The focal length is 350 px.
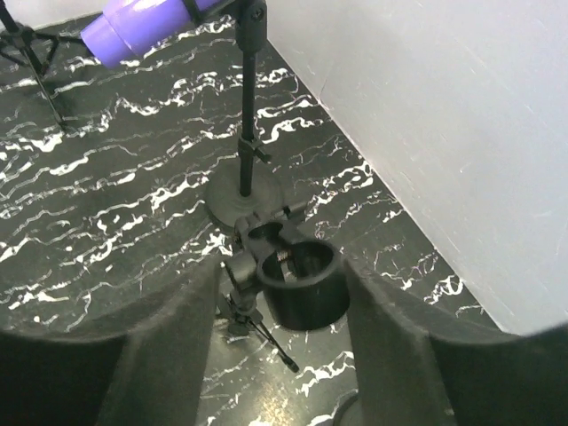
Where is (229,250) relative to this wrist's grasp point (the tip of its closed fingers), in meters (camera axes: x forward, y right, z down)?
(0.330, -0.074, 0.027)

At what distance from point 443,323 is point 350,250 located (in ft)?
1.417

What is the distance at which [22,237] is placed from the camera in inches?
17.66

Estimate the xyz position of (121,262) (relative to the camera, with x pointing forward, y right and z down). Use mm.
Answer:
(453, -214, 60)

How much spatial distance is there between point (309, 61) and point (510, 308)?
1.580ft

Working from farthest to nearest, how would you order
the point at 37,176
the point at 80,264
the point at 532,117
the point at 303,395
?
the point at 37,176 → the point at 80,264 → the point at 303,395 → the point at 532,117

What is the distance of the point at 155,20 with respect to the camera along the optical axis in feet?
0.692

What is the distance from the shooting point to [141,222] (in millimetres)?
479

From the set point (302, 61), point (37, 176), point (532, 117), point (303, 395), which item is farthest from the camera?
point (302, 61)

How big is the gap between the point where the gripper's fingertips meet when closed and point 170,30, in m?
0.172

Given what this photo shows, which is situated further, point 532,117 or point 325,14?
point 325,14

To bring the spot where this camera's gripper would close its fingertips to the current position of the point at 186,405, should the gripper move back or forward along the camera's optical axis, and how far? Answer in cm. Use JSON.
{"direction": "back", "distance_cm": 5.6}

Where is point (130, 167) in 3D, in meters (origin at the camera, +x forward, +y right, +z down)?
(0.510, -0.228, -0.073)

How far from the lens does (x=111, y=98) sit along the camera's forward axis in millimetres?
555

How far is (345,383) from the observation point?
0.430 m

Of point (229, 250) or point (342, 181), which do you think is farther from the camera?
point (342, 181)

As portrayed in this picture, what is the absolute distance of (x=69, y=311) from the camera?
421 mm

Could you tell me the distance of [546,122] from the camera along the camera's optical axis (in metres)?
0.328

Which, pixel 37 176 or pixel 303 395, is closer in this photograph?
pixel 303 395

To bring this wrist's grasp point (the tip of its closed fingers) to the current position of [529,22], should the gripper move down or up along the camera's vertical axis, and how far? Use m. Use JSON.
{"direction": "up", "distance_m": 0.191}

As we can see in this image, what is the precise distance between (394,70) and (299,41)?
0.685ft

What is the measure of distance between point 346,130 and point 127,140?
350 mm

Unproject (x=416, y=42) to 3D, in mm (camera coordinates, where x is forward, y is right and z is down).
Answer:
(405, 155, -205)

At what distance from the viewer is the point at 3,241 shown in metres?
0.443

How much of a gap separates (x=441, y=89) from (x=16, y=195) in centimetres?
56.7

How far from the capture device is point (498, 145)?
377 mm

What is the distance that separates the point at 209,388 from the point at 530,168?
0.430 meters
